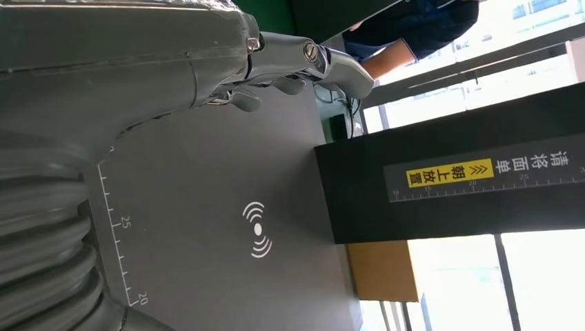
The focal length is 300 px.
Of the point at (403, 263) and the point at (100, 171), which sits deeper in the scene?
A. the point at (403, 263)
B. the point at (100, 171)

A. the point at (403, 263)

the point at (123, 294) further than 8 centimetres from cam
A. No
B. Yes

B. Yes

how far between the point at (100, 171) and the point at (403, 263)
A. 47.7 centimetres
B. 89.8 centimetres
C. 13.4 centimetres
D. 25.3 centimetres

A. 47.7 centimetres

